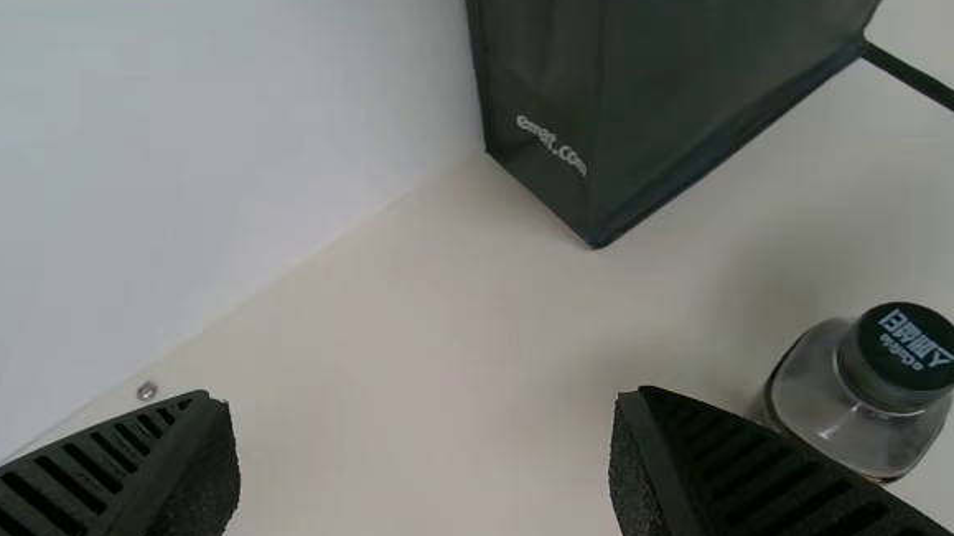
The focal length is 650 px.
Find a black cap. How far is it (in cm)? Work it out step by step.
Pixel: (903, 355)
Edges: (861, 398), (942, 317)
Size in the image = √((942 − 861)² + (398 − 317)²) = 115 px
Physical size ≈ 4.2 cm
Depth = focal length × physical size ÷ size in the image = 650 × 4.2 ÷ 115 = 23.7 cm
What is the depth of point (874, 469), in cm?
26.6
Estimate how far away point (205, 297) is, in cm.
45.2
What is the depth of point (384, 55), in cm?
39.9
